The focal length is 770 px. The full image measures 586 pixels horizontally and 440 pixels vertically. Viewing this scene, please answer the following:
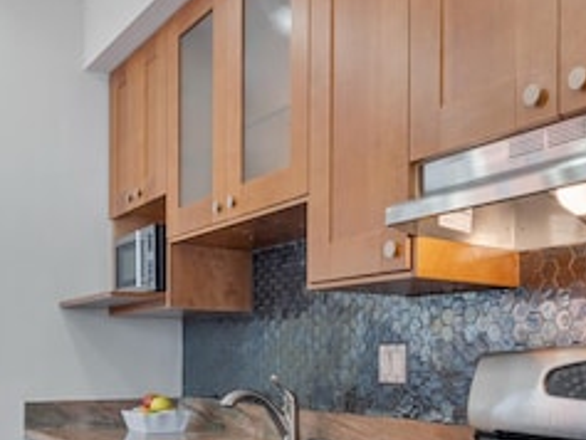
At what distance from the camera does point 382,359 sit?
7.15ft

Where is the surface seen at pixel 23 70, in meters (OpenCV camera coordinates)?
(-1.03, -0.56, 3.31)

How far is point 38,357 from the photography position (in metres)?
3.18

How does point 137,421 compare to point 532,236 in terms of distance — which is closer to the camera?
point 532,236

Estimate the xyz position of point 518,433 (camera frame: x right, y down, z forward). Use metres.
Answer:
(0.49, 0.47, 1.59)

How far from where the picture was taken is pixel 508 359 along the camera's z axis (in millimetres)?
1654

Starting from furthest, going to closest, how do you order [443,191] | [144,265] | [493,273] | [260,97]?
[144,265] → [260,97] → [493,273] → [443,191]

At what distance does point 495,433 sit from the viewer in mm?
1649

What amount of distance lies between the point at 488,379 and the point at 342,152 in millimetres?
640

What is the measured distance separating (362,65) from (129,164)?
1631 millimetres

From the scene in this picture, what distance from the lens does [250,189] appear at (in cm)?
226

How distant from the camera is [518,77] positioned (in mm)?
1415

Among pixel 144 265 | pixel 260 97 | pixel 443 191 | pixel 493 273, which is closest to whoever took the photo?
pixel 443 191

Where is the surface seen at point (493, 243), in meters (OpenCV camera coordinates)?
(0.46, 0.05, 1.72)

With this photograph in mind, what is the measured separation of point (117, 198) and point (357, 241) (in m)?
1.78

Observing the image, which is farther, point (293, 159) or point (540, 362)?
point (293, 159)

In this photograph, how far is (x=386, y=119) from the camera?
1736mm

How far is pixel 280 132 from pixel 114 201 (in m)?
1.39

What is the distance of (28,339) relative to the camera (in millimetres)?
3165

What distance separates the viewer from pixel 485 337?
6.05 feet

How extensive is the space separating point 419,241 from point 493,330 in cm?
35

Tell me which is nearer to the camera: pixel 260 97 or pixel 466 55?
pixel 466 55

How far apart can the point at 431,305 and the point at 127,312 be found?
1.62 metres
